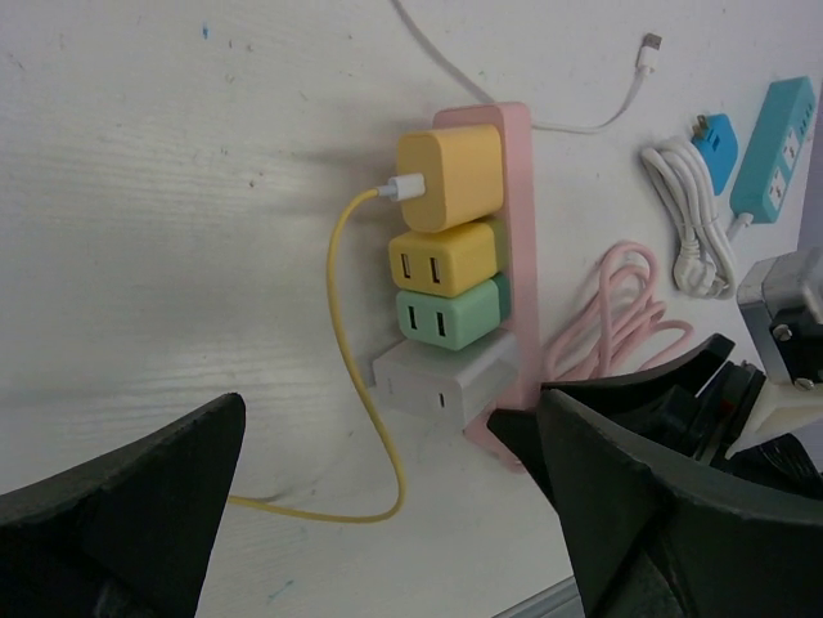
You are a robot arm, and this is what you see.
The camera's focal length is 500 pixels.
If you removed whichever of the small blue plug seen at (715, 140) or the white charger block seen at (427, 380) is further right in the image, which would remain?

the white charger block

Which side of the small blue plug seen at (715, 140) needs a block so the yellow cube plug seen at (458, 160) can't slide sideways into it, right or left, from the camera's view?

left

Does the white charger block seen at (427, 380) fail to be nearer the lens than the small blue plug seen at (715, 140)?

no

A helper must lay a rope straight from the camera to one object. Which requires the shortest rope, the pink socket strip seen at (509, 116) or the small blue plug seen at (715, 140)?

the pink socket strip

Scanning the photo bottom row first and moving up, which gets encountered earlier, the small blue plug seen at (715, 140) or the white charger block seen at (427, 380)?

the white charger block

